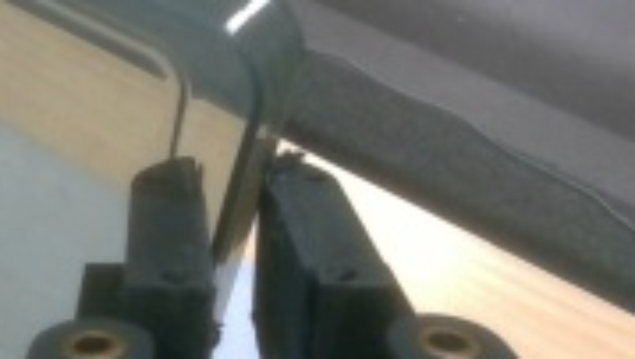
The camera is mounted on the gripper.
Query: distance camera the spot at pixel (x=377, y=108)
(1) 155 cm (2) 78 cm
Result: 1
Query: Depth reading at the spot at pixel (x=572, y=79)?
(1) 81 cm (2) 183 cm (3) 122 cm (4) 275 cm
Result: 2
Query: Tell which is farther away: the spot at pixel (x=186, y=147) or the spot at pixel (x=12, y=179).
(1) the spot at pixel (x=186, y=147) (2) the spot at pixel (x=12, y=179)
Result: 2
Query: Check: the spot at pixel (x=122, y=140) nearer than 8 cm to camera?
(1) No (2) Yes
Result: 1
